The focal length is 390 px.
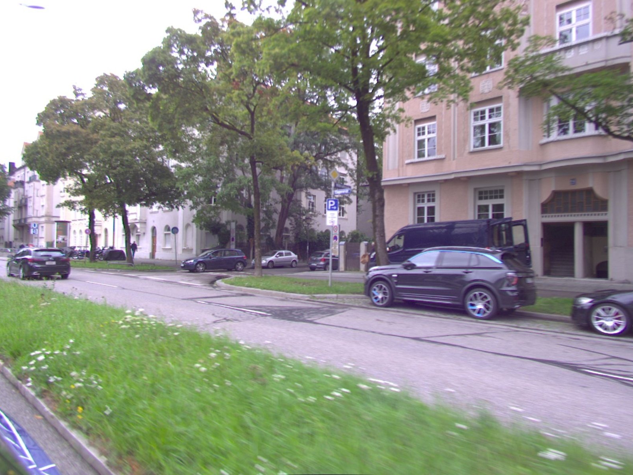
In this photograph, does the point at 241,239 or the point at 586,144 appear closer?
the point at 586,144

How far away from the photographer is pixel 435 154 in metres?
24.9

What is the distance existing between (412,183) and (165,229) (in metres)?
28.2

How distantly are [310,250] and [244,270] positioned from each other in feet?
47.1

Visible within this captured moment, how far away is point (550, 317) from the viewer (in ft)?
31.5

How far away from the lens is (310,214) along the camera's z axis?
38.6m

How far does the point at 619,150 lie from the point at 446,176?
694 cm

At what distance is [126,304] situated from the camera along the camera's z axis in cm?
1073

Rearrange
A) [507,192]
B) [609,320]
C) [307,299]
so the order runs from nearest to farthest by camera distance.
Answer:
[609,320], [307,299], [507,192]

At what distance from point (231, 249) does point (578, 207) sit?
2413 cm

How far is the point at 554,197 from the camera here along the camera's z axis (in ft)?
55.3

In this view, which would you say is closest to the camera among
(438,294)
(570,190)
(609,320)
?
(609,320)

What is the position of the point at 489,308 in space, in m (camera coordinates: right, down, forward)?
(3.95, 1.57, 8.90)

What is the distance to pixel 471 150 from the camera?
18637mm

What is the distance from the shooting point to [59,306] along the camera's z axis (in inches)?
284

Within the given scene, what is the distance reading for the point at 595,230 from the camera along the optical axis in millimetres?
18585

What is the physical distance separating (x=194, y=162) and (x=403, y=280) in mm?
23514

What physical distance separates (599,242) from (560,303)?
10151 mm

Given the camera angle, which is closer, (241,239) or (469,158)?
(469,158)

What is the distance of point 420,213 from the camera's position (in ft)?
70.5

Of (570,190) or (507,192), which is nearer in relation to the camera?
(570,190)

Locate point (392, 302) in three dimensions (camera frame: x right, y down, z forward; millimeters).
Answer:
(2027, 1678, 10507)

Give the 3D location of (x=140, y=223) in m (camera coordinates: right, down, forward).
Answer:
(-18.82, -1.46, 42.86)
